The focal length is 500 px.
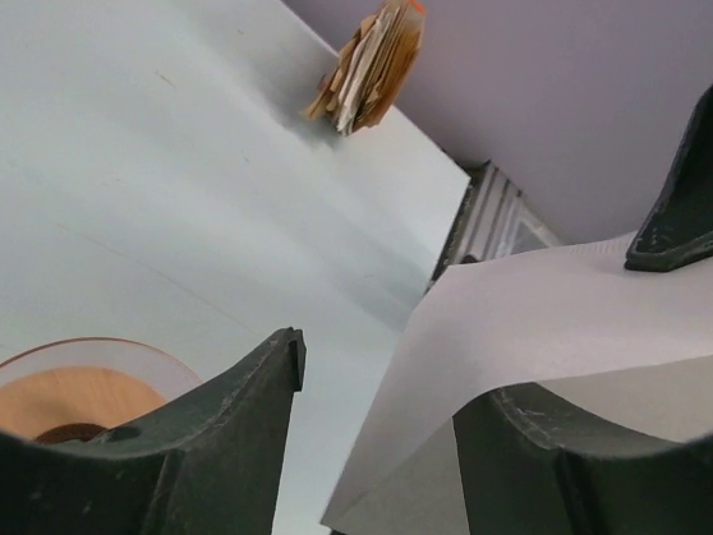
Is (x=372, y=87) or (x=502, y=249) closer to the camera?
(x=372, y=87)

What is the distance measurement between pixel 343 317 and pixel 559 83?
45.6 centimetres

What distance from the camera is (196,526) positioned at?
0.069 m

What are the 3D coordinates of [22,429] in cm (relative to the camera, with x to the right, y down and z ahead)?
(-16.7, 8.1, 25.3)

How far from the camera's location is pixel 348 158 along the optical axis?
659 millimetres

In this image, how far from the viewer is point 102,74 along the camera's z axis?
51.0cm

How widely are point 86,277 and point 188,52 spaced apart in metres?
0.296

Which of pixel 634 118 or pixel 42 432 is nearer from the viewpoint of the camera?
pixel 42 432

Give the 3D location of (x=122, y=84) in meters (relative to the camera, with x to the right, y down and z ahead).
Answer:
(-0.238, -0.186, 0.518)

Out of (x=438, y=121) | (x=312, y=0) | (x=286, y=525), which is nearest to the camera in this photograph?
(x=286, y=525)

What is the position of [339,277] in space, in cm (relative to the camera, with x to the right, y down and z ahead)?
(-1.9, 1.2, 57.8)

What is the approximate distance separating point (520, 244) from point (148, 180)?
0.562 metres

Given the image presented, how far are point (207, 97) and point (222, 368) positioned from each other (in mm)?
307

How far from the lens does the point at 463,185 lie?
77.8 cm

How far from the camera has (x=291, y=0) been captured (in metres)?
0.764

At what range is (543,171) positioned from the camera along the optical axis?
80.8 centimetres

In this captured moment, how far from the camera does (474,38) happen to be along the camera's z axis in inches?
27.49

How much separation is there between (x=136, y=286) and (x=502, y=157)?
60.4cm

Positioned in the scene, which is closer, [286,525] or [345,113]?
[286,525]

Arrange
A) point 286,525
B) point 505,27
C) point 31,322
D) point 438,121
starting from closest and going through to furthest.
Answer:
point 31,322 < point 286,525 < point 505,27 < point 438,121

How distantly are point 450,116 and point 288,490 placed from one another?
23.81 inches

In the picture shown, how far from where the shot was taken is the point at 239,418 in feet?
0.294

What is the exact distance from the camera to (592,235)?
85.6 cm
